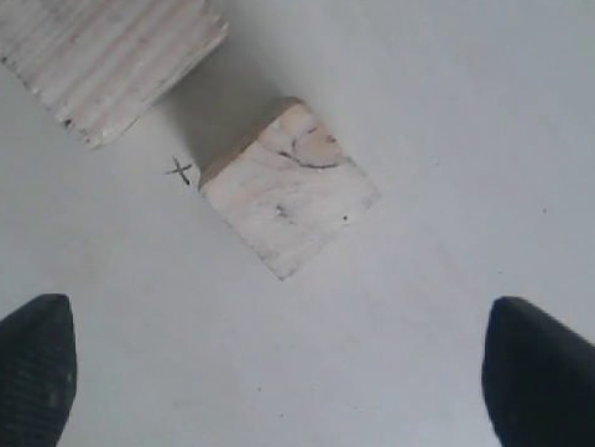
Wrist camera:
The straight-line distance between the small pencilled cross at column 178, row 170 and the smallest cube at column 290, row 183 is 5 cm.
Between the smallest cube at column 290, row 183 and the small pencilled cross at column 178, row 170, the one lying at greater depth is the small pencilled cross.
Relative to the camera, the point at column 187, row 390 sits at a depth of 23 cm.
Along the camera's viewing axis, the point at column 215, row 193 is 17 cm out.
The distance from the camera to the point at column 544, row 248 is 23 cm.
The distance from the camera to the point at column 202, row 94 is 20 cm.
